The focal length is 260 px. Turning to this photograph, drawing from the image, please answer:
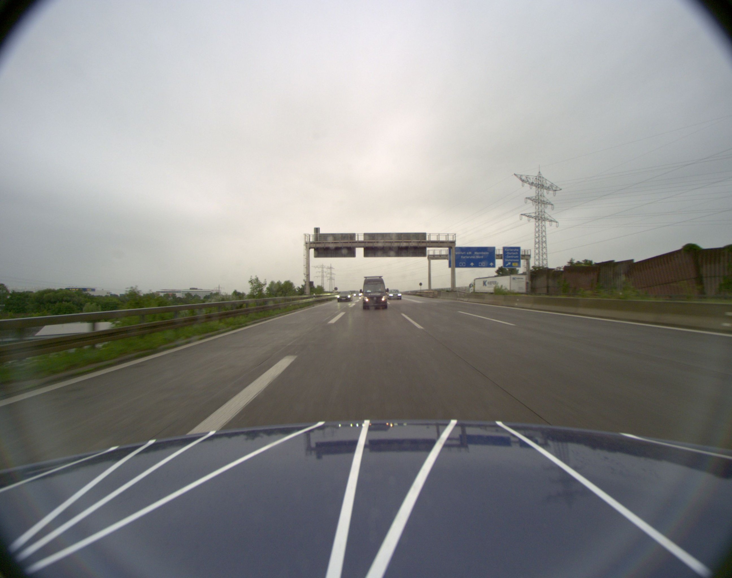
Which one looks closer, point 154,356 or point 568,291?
point 154,356

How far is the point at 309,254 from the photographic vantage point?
35.9 m

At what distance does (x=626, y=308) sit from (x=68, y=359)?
1780 cm

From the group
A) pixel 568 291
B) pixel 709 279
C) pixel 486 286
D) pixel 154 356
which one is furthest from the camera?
pixel 486 286

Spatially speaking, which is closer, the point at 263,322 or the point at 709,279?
the point at 263,322

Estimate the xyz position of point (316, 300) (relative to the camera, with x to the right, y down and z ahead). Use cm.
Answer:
(-611, 103, 3080)

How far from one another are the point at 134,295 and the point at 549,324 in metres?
25.1

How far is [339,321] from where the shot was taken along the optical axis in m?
13.7

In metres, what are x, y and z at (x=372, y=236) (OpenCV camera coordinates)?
(0.74, -7.97, 37.00)

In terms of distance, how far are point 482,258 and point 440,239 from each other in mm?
18134

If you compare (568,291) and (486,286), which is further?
(486,286)

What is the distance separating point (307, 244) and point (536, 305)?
27.6 metres

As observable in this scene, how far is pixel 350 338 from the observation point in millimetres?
8852

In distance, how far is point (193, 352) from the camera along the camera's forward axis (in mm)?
7376

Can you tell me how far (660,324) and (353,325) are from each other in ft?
37.1

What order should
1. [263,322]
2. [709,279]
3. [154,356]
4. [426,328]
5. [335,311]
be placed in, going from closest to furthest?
[154,356]
[426,328]
[263,322]
[335,311]
[709,279]

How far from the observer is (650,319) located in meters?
9.45

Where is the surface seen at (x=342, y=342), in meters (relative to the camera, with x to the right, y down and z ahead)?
(-0.80, 1.61, 8.22)

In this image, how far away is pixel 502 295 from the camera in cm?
2190

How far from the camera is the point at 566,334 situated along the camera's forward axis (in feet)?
27.3

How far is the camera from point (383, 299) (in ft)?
72.1

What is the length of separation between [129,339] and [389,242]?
31.8 metres

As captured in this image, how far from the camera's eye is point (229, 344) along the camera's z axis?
8.43 m
